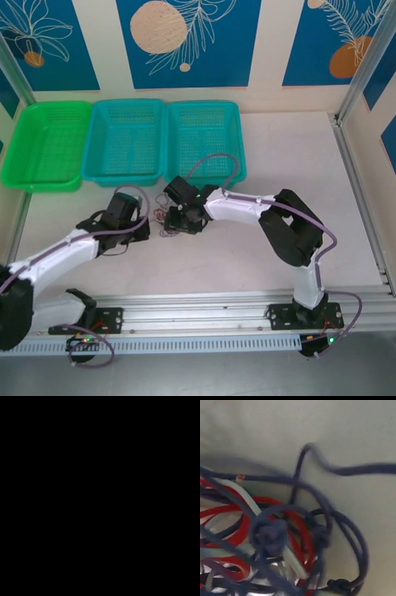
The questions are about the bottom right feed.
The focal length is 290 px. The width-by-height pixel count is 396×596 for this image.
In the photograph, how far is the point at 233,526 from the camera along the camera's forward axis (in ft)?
0.310

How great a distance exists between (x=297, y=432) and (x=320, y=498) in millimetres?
22

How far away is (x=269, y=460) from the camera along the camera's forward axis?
9.6 centimetres

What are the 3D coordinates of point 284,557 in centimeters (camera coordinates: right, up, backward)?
(-0.4, -1.7, -8.4)

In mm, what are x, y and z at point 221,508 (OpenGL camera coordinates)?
(-25, -3, -92)

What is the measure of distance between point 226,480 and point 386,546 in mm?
54

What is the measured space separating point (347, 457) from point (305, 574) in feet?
0.121

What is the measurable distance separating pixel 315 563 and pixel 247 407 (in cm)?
5.4

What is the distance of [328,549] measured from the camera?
0.099 metres

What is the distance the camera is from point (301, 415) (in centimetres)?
8.9

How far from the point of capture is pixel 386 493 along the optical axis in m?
0.090

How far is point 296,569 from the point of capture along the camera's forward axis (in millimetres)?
85

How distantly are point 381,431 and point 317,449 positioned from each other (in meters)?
0.018

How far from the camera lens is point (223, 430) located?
9.6cm

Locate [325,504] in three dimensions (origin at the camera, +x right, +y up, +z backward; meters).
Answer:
(0.008, -0.002, -0.095)

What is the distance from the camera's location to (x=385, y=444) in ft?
0.284

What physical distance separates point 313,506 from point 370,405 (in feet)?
0.111

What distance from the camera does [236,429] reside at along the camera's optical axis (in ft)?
0.312
